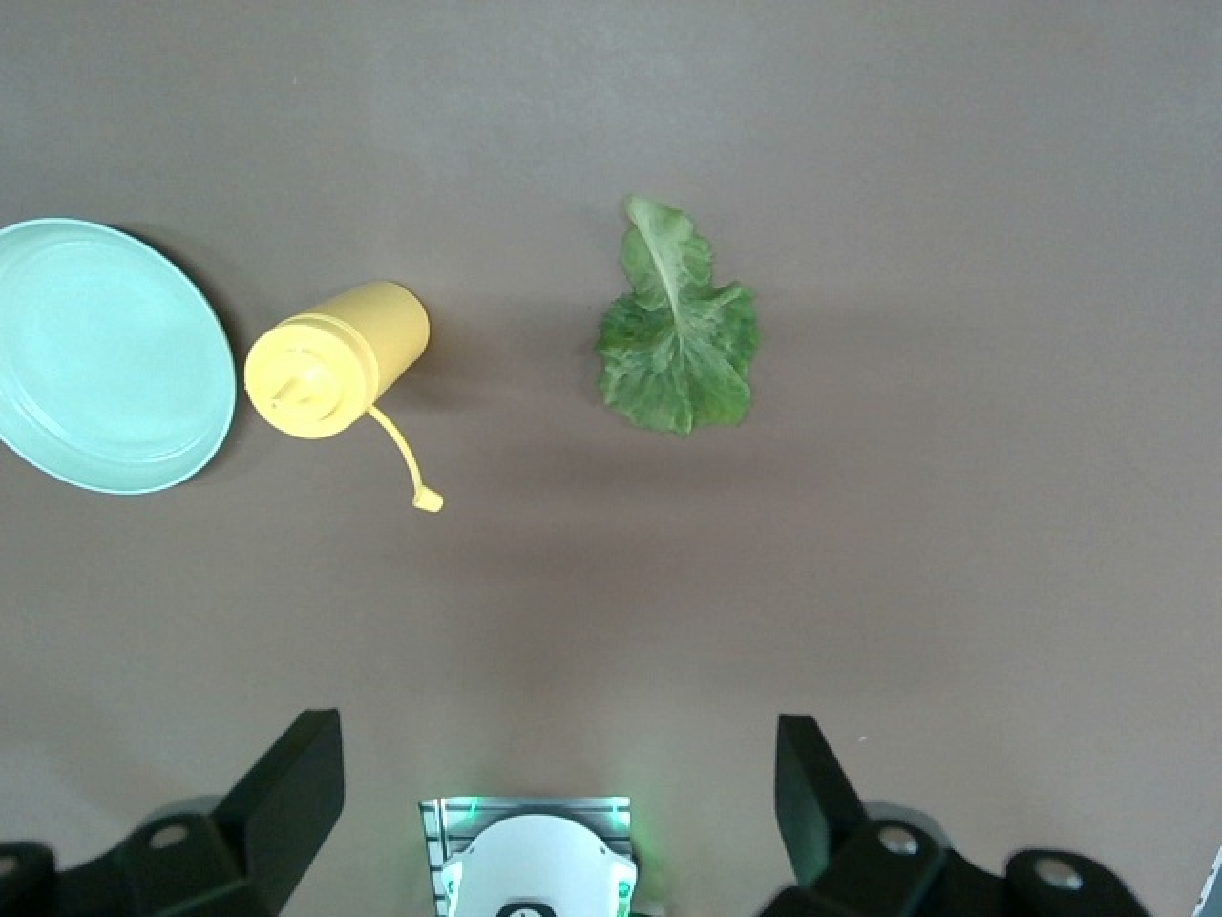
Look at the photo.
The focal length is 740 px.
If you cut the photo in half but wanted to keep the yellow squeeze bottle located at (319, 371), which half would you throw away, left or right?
right

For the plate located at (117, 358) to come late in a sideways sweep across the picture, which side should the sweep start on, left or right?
right

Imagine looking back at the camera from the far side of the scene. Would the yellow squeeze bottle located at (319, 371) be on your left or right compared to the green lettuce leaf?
right

